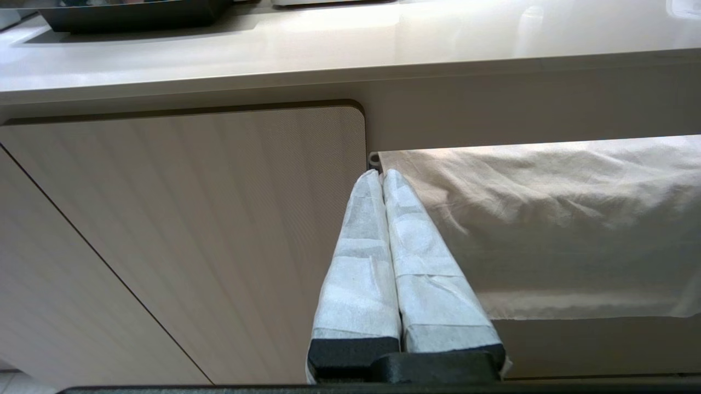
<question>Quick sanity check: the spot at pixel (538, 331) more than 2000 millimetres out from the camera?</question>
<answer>no</answer>
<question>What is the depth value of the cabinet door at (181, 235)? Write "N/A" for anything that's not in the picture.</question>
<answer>It's roughly 503 millimetres from the lens.</answer>
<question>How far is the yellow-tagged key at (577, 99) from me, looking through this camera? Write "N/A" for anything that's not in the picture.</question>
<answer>N/A</answer>
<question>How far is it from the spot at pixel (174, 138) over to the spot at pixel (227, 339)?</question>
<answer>About 484 millimetres.</answer>
